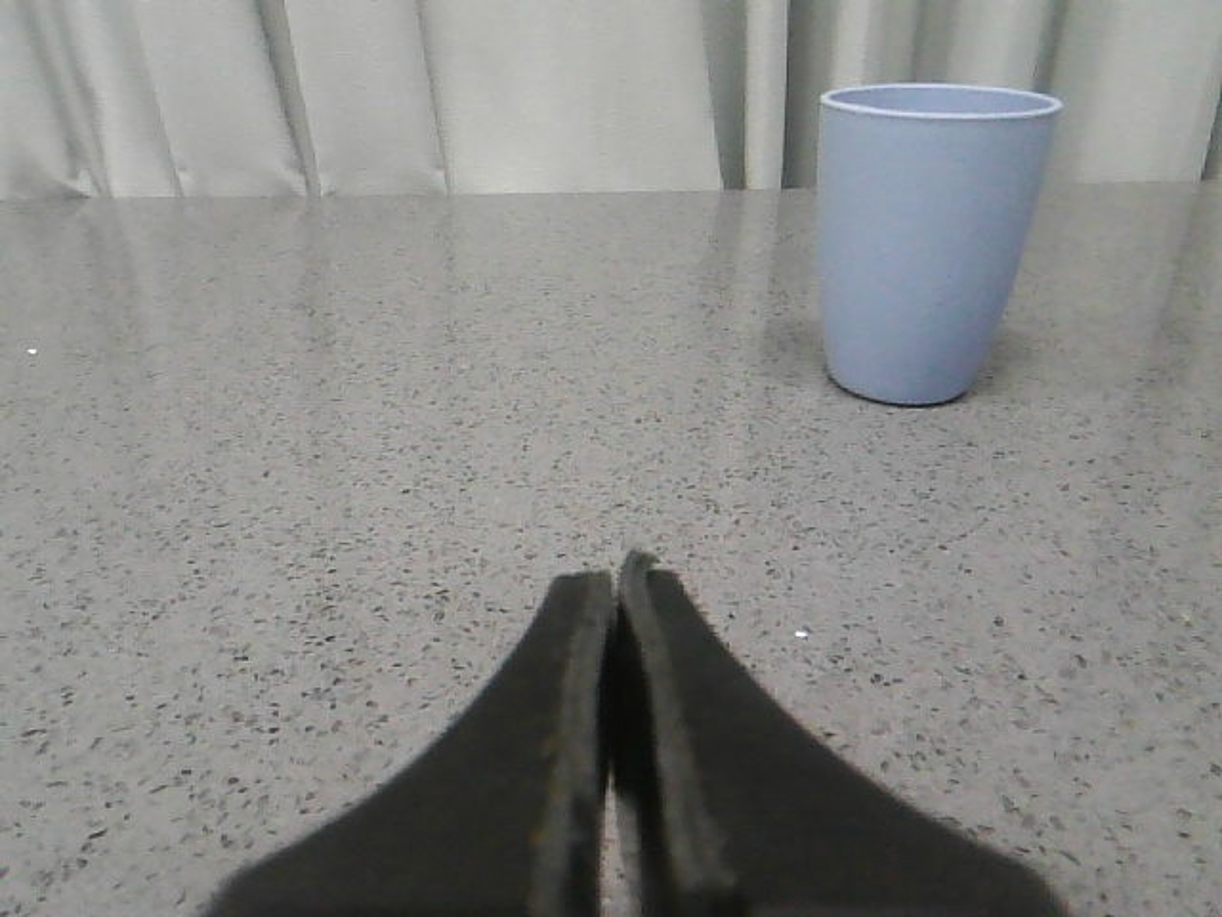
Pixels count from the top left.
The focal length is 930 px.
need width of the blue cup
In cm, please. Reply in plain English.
6.9cm or so.
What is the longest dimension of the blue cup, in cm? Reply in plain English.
Around 12.0cm long.
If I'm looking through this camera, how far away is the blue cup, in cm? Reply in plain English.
That's 31.0cm.
